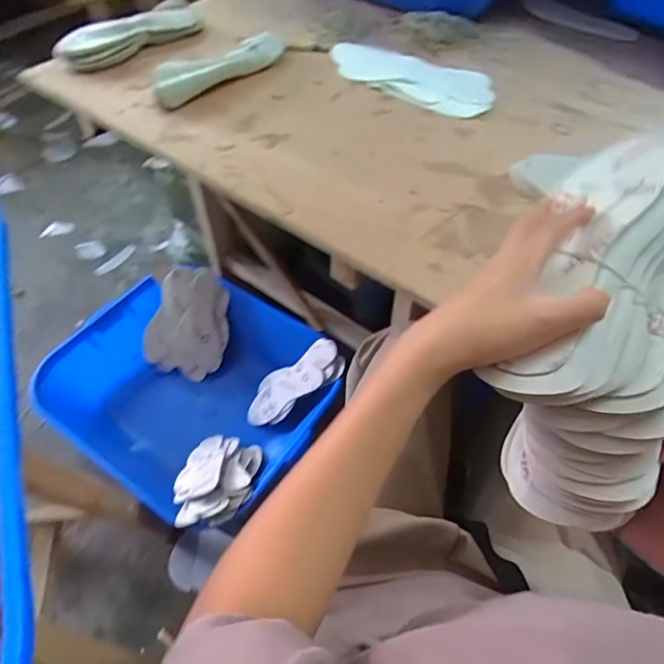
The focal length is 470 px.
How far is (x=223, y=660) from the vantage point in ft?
0.667

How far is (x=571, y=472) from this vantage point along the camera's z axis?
1.006ft

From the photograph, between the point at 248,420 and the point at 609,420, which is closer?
the point at 609,420

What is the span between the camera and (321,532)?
27.5 cm

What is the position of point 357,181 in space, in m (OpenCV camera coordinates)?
(0.033, -0.191, 0.599)

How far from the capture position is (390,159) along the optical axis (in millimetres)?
631

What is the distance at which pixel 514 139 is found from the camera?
0.690m

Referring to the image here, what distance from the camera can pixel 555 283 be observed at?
325mm

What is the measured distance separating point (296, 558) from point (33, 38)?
2.379 m

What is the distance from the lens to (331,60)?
0.787 metres

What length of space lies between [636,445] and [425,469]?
0.262 m

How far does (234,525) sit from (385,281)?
68.0 centimetres

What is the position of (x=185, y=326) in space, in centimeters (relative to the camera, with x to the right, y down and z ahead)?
(-36.1, -1.4, 116.7)

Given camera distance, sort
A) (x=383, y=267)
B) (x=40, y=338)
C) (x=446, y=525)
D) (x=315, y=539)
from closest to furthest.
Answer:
1. (x=315, y=539)
2. (x=446, y=525)
3. (x=383, y=267)
4. (x=40, y=338)

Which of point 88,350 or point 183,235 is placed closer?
point 88,350

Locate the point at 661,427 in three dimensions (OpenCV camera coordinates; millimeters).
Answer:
(193, 56, 278)

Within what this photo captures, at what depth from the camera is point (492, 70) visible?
0.779 metres

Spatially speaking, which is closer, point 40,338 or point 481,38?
point 481,38

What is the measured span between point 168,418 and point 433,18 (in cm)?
99.5

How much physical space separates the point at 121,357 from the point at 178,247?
365 millimetres

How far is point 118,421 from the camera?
106.9 centimetres

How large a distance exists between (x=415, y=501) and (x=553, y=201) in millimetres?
330

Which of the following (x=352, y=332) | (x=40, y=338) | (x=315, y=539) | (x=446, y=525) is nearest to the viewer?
(x=315, y=539)
